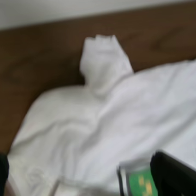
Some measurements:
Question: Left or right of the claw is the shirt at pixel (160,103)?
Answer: Pretty sure it's right.

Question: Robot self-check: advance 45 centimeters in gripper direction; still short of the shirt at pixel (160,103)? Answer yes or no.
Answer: No.

